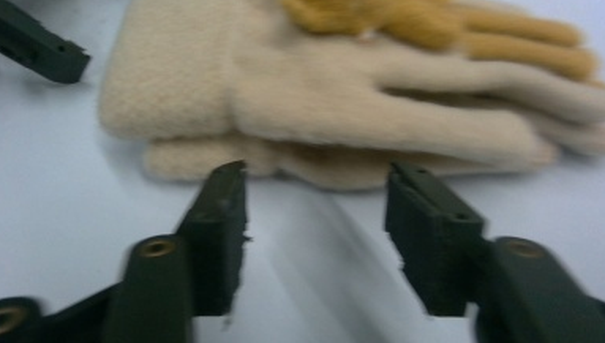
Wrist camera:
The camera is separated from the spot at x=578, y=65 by 141 mm.
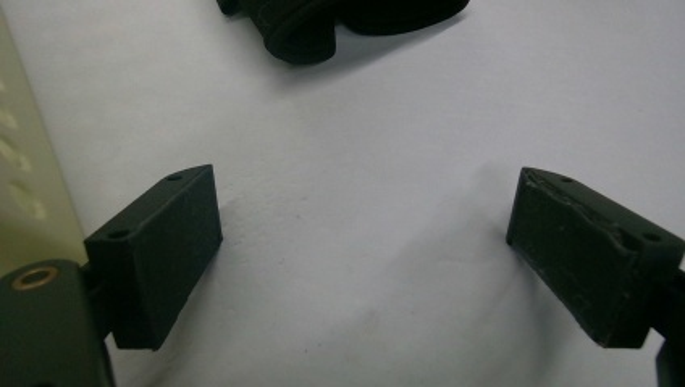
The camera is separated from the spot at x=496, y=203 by 108 mm.
